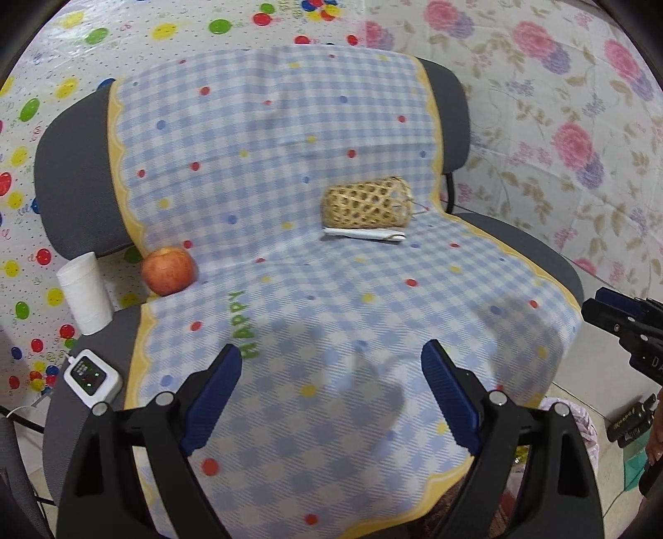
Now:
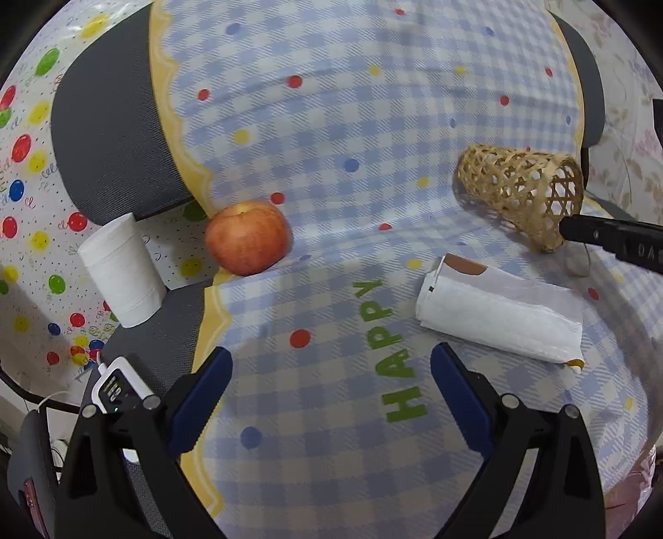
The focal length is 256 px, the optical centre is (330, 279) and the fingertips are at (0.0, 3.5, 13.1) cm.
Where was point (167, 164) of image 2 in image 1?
[117, 219]
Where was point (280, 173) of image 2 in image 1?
[188, 227]
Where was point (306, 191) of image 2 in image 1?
[205, 239]
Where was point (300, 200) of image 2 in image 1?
[202, 245]
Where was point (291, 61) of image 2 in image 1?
[194, 151]
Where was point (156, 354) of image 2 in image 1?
[109, 347]
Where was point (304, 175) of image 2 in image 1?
[203, 228]
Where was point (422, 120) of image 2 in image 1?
[280, 182]
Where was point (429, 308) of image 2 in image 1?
[269, 302]
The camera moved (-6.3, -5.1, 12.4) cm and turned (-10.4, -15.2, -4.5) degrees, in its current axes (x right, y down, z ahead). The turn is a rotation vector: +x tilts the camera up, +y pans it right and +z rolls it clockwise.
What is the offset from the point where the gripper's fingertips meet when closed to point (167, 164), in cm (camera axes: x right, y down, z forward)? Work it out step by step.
In image 1: (117, 219)
Lens distortion: too large to triangulate
Depth ≈ 19.4 cm
Right of the camera ≈ -16.0 cm
Down from the camera ≈ -11.2 cm
Offset = (right, down, depth) - fingertips = (-16.0, -11.2, 19.4) - (0.0, 3.5, 13.1) = (-16.0, -14.7, 6.3) cm
If I closed now, would that point be between the fingertips? no
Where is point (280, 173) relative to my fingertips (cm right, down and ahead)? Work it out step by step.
In image 1: (188, 227)
Lens distortion: too large to triangulate
Depth ≈ 23.5 cm
Right of the camera ≈ -5.0 cm
Down from the camera ≈ -10.6 cm
Offset = (right, down, depth) - fingertips = (-5.0, -10.6, 23.5) - (0.0, 3.5, 13.1) = (-5.0, -14.1, 10.4) cm
If I closed now, would that point be between the fingertips? no
